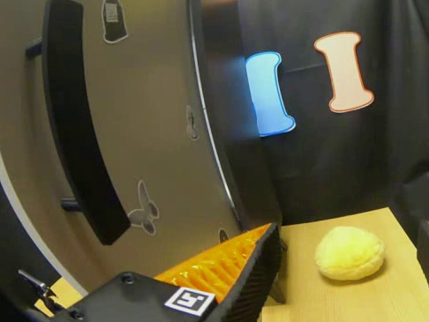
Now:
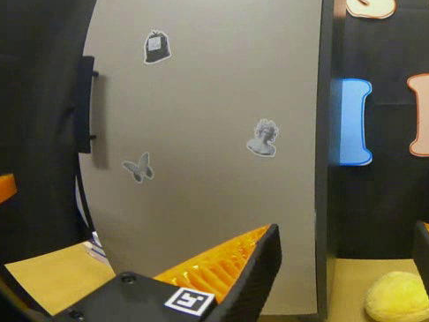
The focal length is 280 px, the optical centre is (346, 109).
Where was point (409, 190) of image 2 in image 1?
[339, 146]
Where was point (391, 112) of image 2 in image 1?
[305, 76]
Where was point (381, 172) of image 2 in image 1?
[307, 134]
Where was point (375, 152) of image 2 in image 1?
[297, 116]
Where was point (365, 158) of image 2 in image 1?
[289, 124]
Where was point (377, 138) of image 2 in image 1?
[296, 102]
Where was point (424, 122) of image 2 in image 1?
[337, 79]
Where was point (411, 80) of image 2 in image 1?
[318, 43]
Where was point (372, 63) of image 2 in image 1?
[278, 34]
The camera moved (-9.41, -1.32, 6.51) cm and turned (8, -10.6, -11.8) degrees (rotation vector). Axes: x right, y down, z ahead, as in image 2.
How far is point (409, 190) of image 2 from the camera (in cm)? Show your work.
Same point in image 1: (339, 146)
Lens distortion: too large to triangulate
Estimated depth ≈ 87.1 cm
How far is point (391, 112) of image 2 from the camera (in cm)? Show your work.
Same point in image 1: (305, 76)
Lens distortion: too large to triangulate
Estimated depth ≈ 88.9 cm
